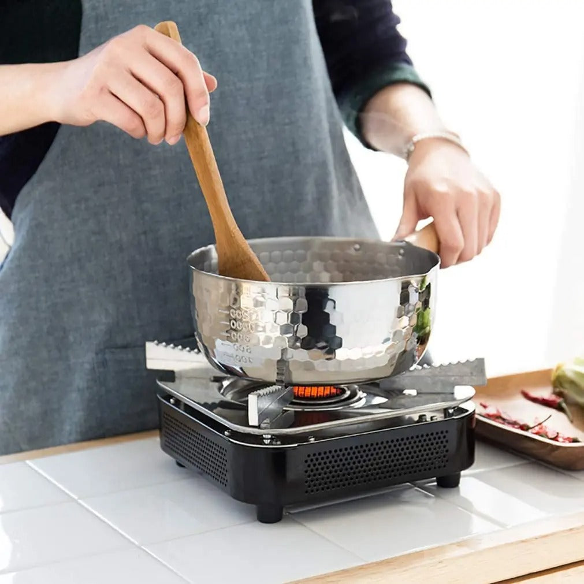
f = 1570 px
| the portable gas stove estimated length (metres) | 0.23 |
